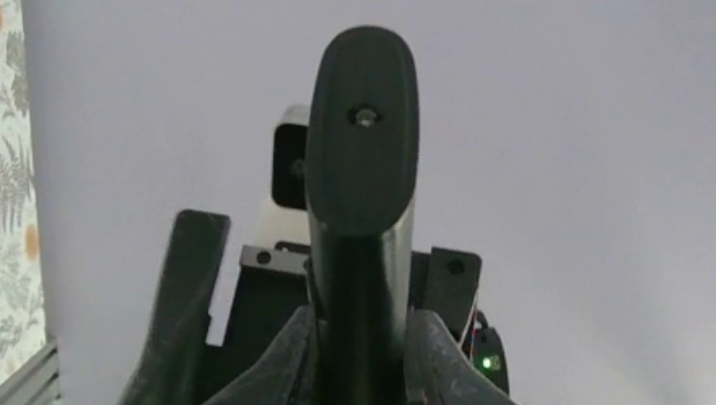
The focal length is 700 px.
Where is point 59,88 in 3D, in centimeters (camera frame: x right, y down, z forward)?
(-34.2, -13.0, 81.8)

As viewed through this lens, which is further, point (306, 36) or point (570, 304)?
point (570, 304)

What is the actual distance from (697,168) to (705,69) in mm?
125

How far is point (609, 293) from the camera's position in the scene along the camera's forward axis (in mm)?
904

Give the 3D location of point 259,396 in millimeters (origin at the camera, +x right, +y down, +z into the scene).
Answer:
(-13, 25, 91)

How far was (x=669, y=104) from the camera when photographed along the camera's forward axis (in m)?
0.878

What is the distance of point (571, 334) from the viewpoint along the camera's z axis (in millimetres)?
908

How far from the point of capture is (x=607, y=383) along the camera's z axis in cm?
91.9

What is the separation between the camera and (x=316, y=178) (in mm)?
88

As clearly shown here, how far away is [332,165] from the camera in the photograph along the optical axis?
89mm

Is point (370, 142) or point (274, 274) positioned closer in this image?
point (370, 142)

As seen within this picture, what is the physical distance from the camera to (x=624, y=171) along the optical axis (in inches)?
34.83

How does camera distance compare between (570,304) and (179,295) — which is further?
(570,304)

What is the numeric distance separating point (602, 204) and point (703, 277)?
0.574 ft

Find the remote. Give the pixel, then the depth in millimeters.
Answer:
(363, 178), 89 millimeters

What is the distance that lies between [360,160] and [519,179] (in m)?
0.816

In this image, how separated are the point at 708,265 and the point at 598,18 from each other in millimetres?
356

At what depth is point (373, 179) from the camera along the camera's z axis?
8.9 centimetres
